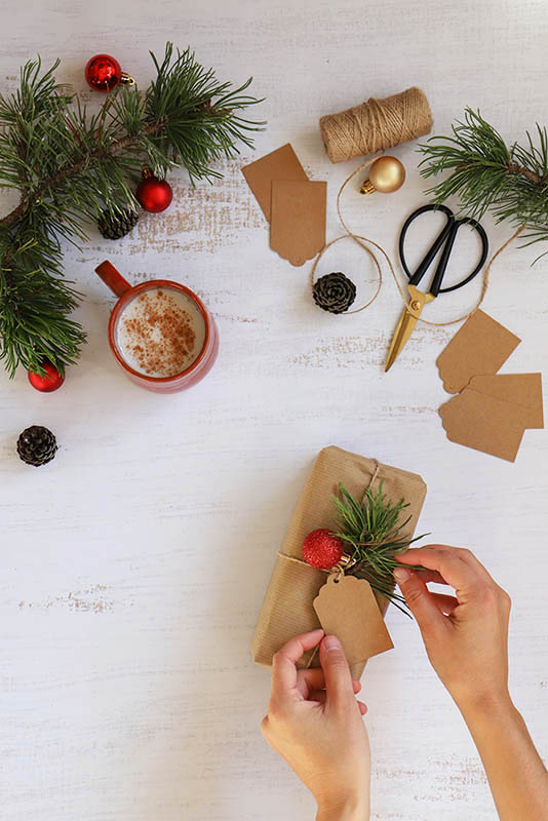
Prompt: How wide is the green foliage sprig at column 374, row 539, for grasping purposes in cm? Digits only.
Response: 6.7

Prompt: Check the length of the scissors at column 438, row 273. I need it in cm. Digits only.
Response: 15.5

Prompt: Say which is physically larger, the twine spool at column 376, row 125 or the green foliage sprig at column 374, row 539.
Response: green foliage sprig

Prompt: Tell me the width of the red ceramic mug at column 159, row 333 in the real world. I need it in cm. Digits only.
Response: 9.1

